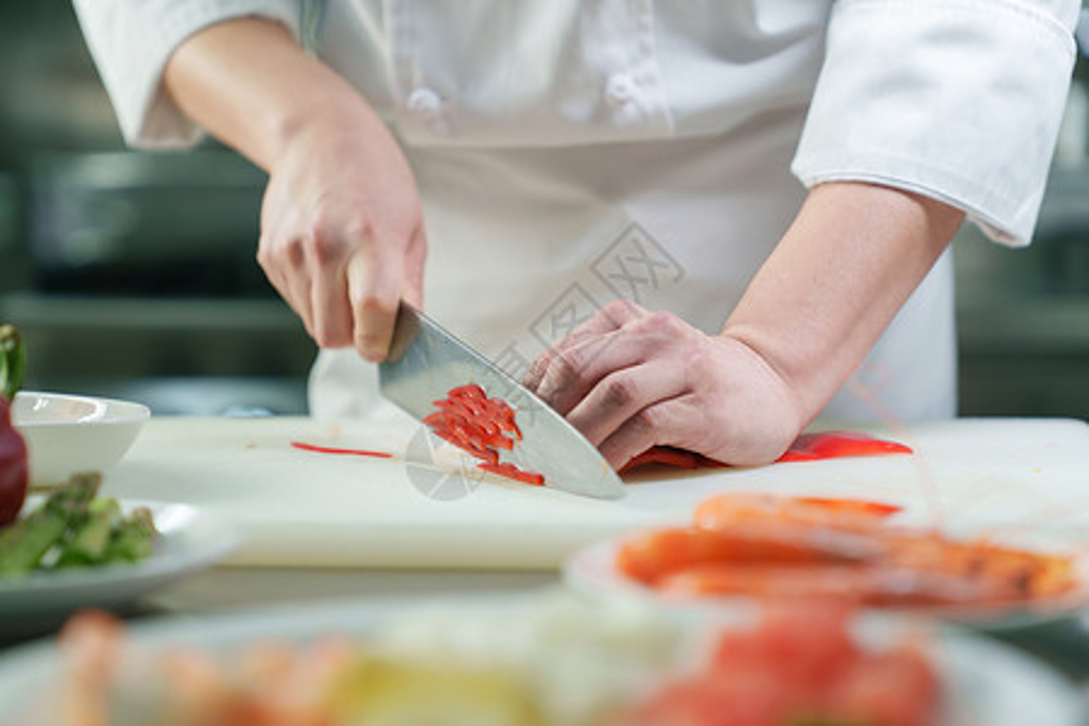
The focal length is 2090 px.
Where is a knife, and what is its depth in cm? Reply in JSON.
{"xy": [533, 417], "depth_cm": 105.2}
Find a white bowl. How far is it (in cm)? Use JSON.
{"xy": [73, 434], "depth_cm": 101.9}
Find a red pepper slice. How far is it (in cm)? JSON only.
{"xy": [792, 456], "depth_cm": 113.3}
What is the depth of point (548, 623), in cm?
66.7
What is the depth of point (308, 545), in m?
0.952
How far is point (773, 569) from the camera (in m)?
0.747
